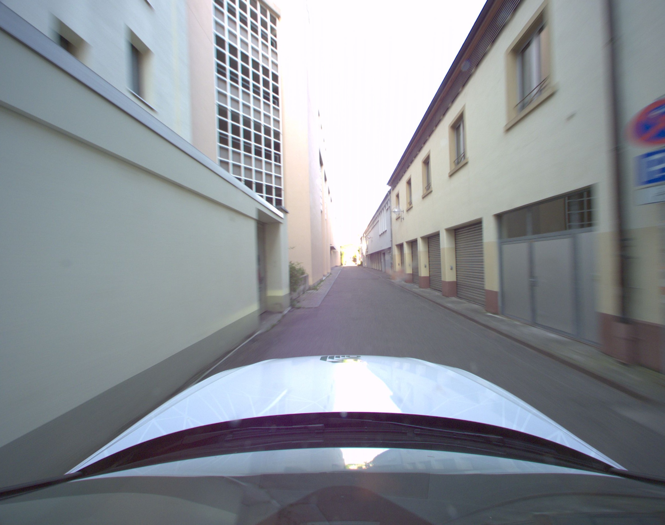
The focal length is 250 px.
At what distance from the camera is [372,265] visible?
46.4 m

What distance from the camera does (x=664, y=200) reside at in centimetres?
307

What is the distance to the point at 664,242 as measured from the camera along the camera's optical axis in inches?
130

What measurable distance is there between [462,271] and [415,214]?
5.61 m

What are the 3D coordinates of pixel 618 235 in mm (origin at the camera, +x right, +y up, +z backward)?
(4208, 377, -3722)

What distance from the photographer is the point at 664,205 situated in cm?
327

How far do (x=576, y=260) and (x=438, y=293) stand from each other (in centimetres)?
699

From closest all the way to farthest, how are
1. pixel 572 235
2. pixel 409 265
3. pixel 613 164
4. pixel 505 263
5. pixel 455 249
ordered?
pixel 613 164 → pixel 572 235 → pixel 505 263 → pixel 455 249 → pixel 409 265

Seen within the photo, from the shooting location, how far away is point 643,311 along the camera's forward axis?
11.7 ft

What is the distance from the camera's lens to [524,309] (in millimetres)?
6130

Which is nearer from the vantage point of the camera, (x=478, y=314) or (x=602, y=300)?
(x=602, y=300)

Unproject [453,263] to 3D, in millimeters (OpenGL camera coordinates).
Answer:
(4903, -116, -10493)

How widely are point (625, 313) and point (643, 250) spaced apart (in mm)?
965

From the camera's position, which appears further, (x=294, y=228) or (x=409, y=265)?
(x=409, y=265)

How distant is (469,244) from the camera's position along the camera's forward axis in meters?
9.28

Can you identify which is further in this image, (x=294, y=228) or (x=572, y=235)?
(x=294, y=228)

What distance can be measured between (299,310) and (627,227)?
7055 mm

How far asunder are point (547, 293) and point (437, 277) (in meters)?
7.33

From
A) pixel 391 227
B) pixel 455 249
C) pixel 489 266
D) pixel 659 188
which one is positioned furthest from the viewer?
pixel 391 227

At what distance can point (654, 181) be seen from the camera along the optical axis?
3.12 metres

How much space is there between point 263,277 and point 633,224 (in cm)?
752

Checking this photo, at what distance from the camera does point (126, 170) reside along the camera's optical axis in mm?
2276

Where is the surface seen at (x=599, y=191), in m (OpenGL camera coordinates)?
(4.35, 1.13, -4.12)
